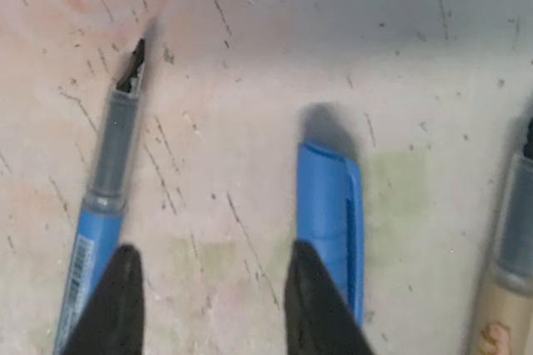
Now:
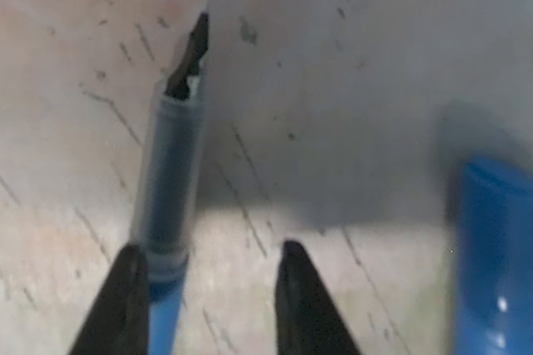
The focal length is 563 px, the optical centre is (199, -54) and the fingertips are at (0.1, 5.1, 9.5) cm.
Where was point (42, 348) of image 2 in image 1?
[15, 286]
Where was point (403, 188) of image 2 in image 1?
[266, 166]
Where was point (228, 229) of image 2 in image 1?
[150, 193]
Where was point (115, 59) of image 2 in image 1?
[83, 71]
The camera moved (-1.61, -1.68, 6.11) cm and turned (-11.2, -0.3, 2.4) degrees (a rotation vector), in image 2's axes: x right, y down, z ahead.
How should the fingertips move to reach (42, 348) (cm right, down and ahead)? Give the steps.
Match in image 1: (15, 286)
Lens distortion: small
With the camera's turn undone = (15, 286) rotated by (11.2, 0.3, -2.4) degrees = (46, 156)
Disparity in y = 156 - 348 = -192 px
Pixels from centre = 156 - (-54) = 210 px
Depth = (focal length * move down - pixels from centre * move ahead) / disparity = (563 * (-1.68) - 210 * 6.11) / (-192) = (-945.84 - 1283.1) / (-192) = -2228.94 / (-192) = 11.6 cm
Right of the camera ~ -3.3 cm
Down from the camera ~ 7.7 cm
Offset = (right, down, depth) - fingertips = (-3.3, 7.7, 11.6) - (0.1, 5.1, 9.5) = (-3.4, 2.6, 2.1) cm
Between the fingers? no
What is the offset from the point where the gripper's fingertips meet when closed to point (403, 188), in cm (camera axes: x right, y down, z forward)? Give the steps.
Match in image 1: (266, 166)
Lens distortion: small
With the camera's turn undone = (266, 166) rotated by (11.2, 0.3, -2.4) degrees = (272, 44)
Disparity in y = 44 - 188 = -144 px
Pixels from centre = 44 - (-54) = 98 px
Depth = (focal length * move down - pixels from centre * move ahead) / disparity = (563 * (-1.68) - 98 * 6.11) / (-144) = (-945.84 - 598.78) / (-144) = -1544.62 / (-144) = 10.7 cm
Right of the camera ~ 3.9 cm
Down from the camera ~ 4.3 cm
Offset = (right, down, depth) - fingertips = (3.9, 4.3, 10.7) - (0.1, 5.1, 9.5) = (3.8, -0.8, 1.2) cm
Between the fingers? maybe
